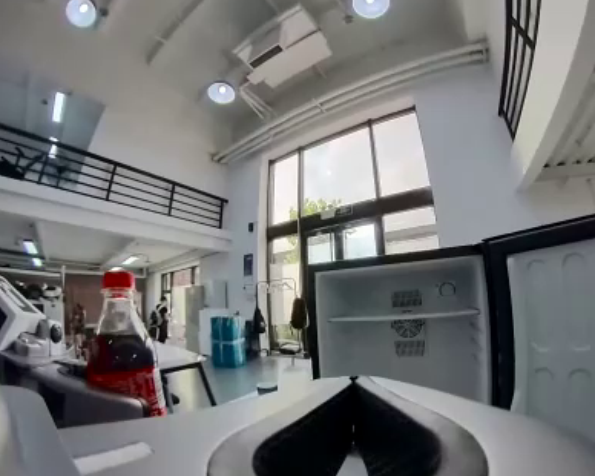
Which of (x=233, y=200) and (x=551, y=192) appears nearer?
(x=551, y=192)

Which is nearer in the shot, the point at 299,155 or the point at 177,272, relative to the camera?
the point at 299,155

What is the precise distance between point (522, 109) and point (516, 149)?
50.6cm

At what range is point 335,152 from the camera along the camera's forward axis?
446.9cm

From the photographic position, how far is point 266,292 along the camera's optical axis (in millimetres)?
4665

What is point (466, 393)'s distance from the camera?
0.430 metres

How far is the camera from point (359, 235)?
3.839 m

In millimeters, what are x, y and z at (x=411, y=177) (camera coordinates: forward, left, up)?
(3391, -1789, 1022)

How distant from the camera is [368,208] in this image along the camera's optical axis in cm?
376.4

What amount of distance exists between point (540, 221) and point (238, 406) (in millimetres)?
3419

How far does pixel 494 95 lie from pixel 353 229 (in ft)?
10.381

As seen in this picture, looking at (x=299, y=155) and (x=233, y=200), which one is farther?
(x=233, y=200)

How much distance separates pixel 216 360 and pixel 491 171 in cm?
511.9

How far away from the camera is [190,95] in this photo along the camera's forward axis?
4.821 metres

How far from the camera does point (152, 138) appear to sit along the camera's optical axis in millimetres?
4485

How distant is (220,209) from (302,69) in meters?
3.519

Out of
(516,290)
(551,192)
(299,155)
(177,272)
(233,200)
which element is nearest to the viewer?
(516,290)

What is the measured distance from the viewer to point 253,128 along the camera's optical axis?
17.412 ft

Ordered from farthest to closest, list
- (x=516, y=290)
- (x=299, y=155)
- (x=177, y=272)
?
(x=177, y=272) → (x=299, y=155) → (x=516, y=290)

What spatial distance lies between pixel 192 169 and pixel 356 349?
218.60 inches

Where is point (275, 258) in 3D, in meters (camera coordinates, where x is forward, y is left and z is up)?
(4.820, 0.462, -0.419)

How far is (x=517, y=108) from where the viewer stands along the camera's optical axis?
1814 millimetres

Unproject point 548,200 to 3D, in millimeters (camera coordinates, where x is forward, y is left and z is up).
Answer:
(1813, -3000, 582)
